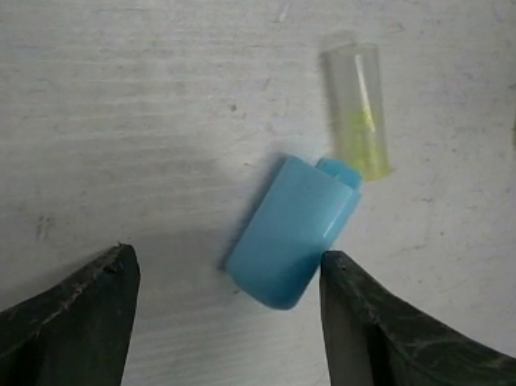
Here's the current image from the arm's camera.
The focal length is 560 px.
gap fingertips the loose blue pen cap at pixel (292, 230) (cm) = 2
